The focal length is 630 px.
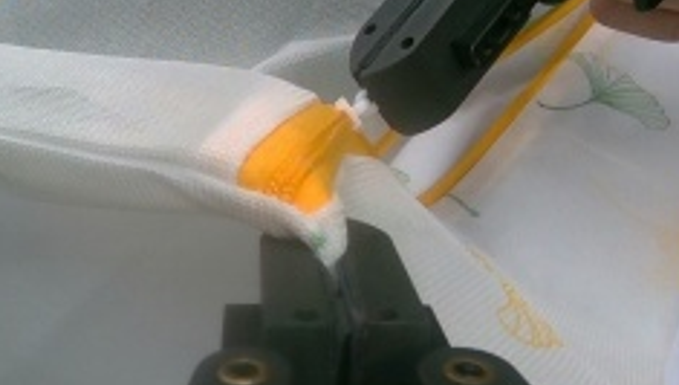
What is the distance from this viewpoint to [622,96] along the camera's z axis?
28.6 centimetres

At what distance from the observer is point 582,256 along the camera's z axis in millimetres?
231

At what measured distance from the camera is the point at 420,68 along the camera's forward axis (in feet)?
0.447

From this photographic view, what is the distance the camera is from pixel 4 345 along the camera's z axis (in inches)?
6.42

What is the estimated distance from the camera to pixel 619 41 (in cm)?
30.7

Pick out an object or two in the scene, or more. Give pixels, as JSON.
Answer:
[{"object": "zipper", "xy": [304, 151]}]

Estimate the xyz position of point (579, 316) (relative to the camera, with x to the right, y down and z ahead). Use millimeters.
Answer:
(78, 41, 214)

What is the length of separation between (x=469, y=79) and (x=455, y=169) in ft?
0.330

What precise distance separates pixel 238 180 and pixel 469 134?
17.3cm

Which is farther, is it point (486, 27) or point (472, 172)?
point (472, 172)

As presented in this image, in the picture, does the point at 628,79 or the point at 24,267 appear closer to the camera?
the point at 24,267

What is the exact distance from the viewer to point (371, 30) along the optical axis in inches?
5.93

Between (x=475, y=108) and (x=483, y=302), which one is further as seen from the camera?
(x=475, y=108)

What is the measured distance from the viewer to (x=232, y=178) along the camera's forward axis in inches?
3.79

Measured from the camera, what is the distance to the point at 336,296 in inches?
3.42

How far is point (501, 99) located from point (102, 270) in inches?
6.76

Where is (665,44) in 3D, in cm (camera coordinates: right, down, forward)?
(15.0, -6.8, 31.7)

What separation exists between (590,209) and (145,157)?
192 millimetres
